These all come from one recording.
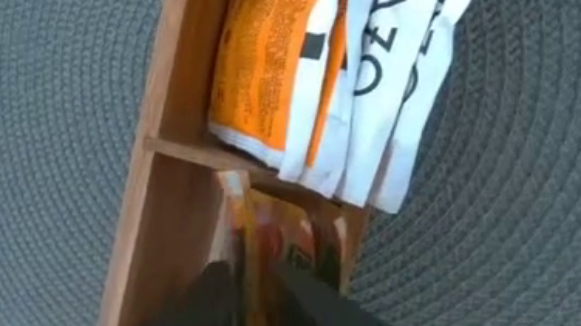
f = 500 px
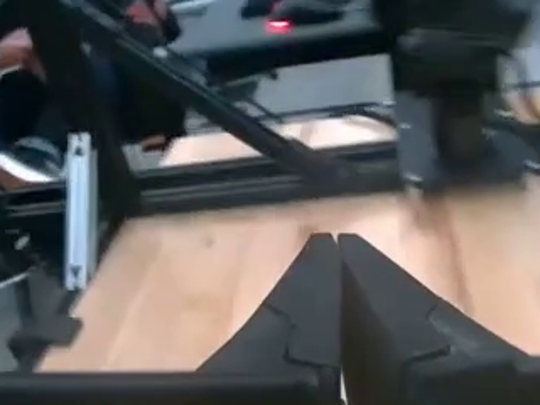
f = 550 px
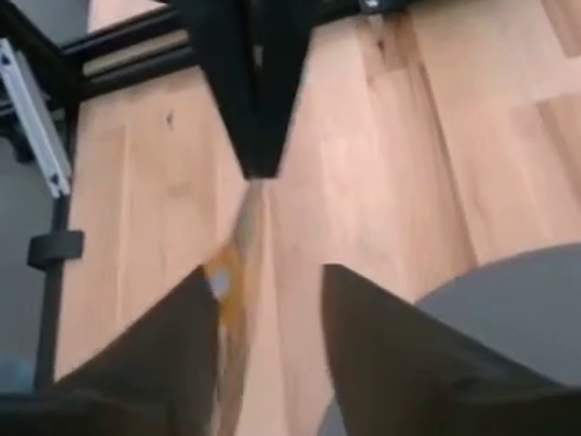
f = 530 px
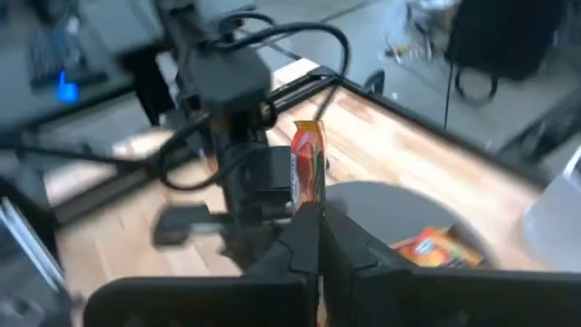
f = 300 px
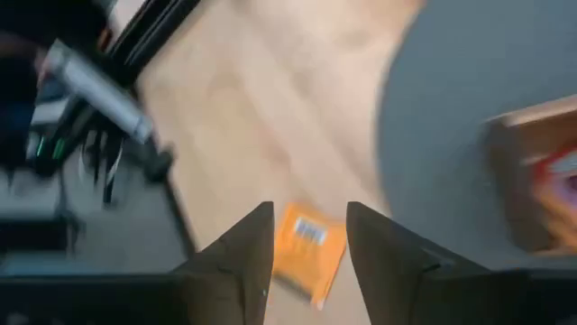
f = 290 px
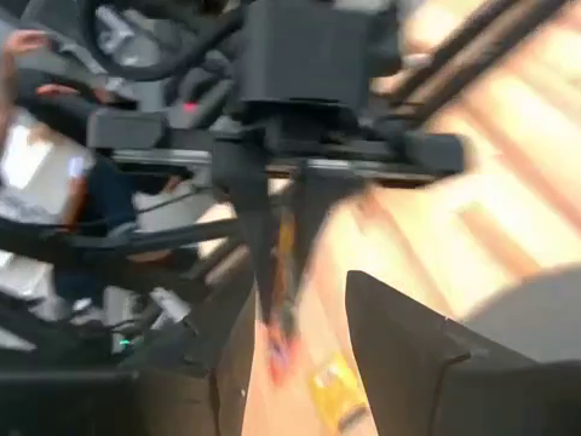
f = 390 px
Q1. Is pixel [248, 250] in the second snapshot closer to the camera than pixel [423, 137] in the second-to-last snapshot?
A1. no

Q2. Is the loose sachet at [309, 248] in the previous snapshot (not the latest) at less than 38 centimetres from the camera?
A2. yes

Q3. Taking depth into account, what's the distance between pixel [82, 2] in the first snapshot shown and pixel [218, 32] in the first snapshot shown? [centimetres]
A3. roughly 8.4 centimetres

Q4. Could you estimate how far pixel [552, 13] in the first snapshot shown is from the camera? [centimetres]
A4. roughly 18.3 centimetres

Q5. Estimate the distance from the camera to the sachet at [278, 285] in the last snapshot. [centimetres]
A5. roughly 18.3 centimetres

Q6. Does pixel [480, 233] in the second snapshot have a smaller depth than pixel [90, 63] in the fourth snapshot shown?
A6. yes

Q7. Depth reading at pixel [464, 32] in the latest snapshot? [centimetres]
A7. roughly 52.0 centimetres

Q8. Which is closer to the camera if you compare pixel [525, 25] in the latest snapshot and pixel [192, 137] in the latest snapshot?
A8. pixel [192, 137] in the latest snapshot

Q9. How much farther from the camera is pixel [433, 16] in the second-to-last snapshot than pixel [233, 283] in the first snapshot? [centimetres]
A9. 14.6 centimetres

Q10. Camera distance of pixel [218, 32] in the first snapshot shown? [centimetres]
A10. roughly 17.8 centimetres

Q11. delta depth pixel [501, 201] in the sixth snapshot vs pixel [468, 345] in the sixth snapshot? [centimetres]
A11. roughly 36.5 centimetres

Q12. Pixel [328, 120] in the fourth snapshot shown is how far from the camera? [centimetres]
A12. roughly 70.5 centimetres

